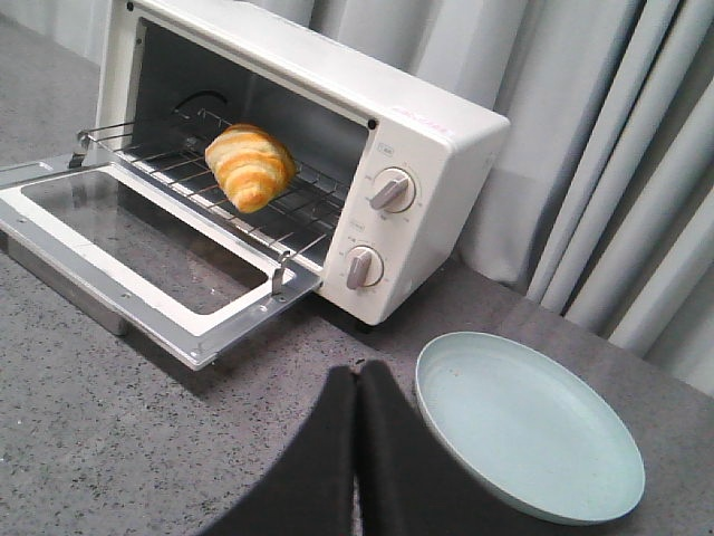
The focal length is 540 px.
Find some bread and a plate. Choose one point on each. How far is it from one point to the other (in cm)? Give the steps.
Bread: pixel (251, 164), depth: about 49.4 cm
Plate: pixel (537, 436), depth: about 46.7 cm
Offset across the image: about 34.2 cm
Depth offset = 49.4 - 46.7 = 2.7 cm
Distance = sqrt(offset across the image^2 + depth offset^2) = sqrt(34.2^2 + 2.7^2) = 34.3 cm
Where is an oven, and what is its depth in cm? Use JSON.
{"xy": [125, 222], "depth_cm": 54.8}
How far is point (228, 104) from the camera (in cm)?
68.8
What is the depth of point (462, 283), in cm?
67.9
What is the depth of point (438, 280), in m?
0.66
